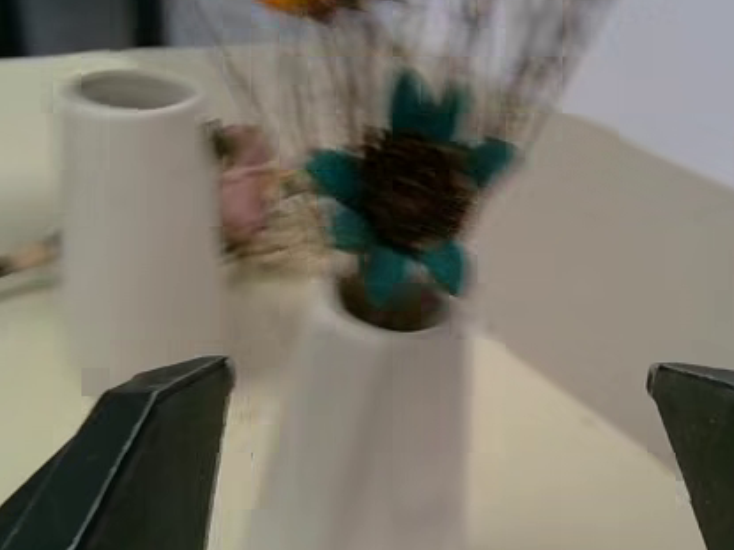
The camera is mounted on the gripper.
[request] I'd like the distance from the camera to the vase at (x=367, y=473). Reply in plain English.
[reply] The distance from the camera to the vase at (x=367, y=473) is 19 centimeters.
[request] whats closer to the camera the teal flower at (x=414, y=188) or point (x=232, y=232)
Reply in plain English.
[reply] Between the teal flower at (x=414, y=188) and point (x=232, y=232), the one closer to the camera is the teal flower at (x=414, y=188).
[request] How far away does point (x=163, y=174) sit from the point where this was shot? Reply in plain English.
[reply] From the lens, point (x=163, y=174) is about 30 centimeters away.
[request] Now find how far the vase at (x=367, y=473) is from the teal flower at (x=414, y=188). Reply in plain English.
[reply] Taking depth into account, the teal flower at (x=414, y=188) and the vase at (x=367, y=473) are 8 centimeters apart.
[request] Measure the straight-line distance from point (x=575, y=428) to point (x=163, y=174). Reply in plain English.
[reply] The straight-line distance between point (x=575, y=428) and point (x=163, y=174) is 25 centimeters.
